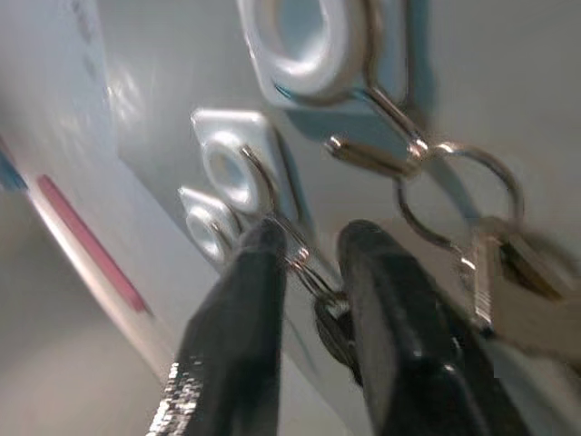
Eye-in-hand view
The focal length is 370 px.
what is distance of point <251, 295> to the camera
Use a full sentence. From the look of it, point <251, 295> is 0.067 m from the camera.
Between point <408, 154> and point <322, 128>, how far is it? Use a full sentence. A straight line from point <322, 128> to point <408, 154> would be 0.023 m long.
Check which of point <452, 53> and point <322, 128> is farther from the camera. Use a full sentence. Of point <452, 53> and point <322, 128>, the more remote from the camera is point <322, 128>.
